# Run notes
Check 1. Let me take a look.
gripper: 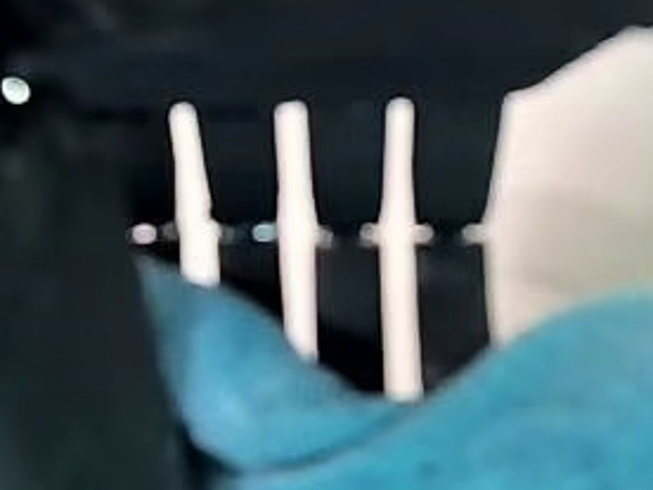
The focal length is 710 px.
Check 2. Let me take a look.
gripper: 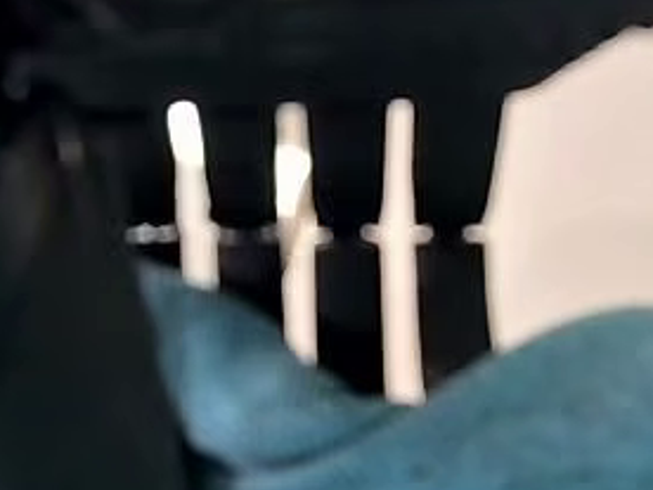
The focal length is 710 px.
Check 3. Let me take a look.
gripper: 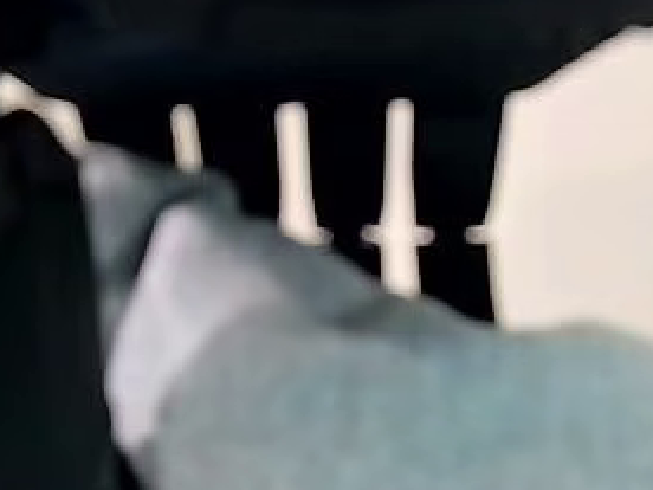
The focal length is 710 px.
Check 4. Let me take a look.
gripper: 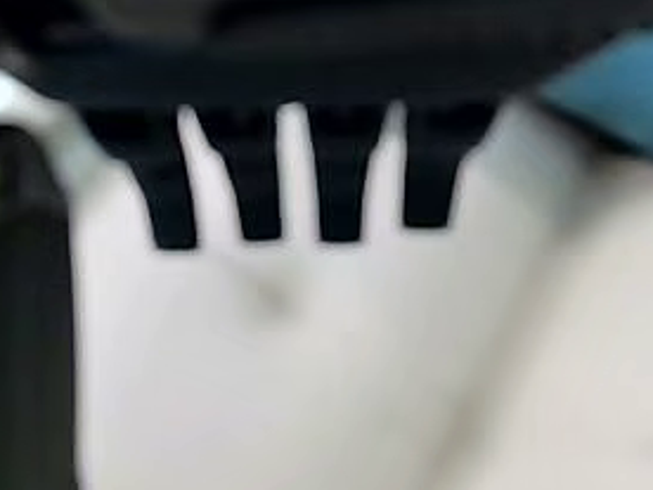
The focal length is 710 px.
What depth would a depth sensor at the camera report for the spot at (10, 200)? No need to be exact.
76 mm

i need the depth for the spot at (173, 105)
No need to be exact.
75 mm

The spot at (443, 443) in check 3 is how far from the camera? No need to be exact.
107 mm

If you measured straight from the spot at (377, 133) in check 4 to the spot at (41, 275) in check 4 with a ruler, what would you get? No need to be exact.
53 mm

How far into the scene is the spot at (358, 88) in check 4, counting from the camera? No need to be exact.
72 mm

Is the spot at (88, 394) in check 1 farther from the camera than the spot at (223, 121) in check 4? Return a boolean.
False

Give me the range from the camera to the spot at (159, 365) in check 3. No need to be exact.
111 mm

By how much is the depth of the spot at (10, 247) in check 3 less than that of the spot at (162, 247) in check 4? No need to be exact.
54 mm

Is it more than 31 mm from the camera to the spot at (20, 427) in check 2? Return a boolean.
True

